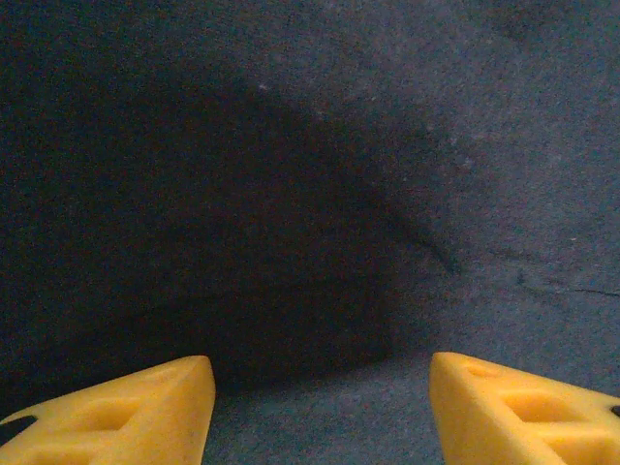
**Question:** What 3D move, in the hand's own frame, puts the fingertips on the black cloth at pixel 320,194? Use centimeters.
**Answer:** 0.0 cm to the left, 3.8 cm up, 2.3 cm forward

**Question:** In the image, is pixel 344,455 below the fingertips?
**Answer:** yes

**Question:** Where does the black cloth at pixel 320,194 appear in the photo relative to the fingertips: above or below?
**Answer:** above

